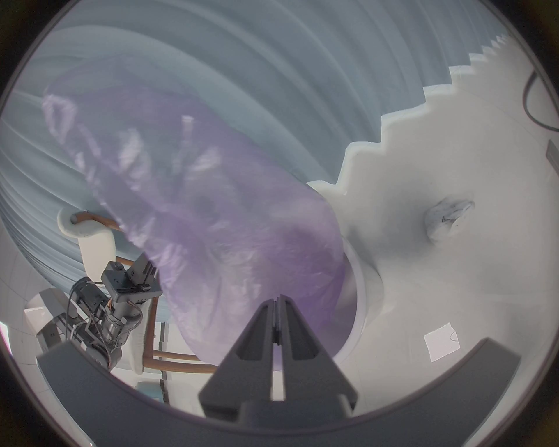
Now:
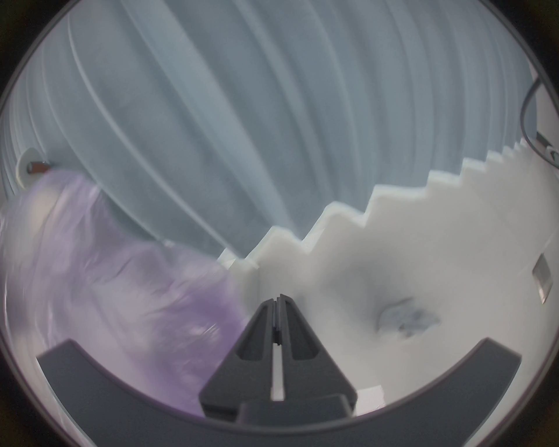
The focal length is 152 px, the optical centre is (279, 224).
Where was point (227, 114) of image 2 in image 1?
[242, 99]
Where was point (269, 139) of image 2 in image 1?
[280, 107]
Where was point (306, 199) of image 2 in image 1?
[327, 147]
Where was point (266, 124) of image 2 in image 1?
[273, 96]
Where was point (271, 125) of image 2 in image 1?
[278, 96]
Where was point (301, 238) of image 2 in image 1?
[334, 183]
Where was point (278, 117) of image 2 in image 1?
[280, 87]
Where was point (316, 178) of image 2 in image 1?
[329, 127]
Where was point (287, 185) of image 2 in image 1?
[308, 139]
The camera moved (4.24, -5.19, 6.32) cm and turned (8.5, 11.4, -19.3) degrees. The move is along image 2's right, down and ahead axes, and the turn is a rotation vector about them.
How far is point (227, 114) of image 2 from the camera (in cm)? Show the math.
Match in image 1: (242, 99)
Lens distortion: too large to triangulate
Estimated depth ≈ 21.8 cm
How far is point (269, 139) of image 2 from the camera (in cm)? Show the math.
Match in image 1: (280, 107)
Lens distortion: too large to triangulate
Estimated depth ≈ 27.5 cm
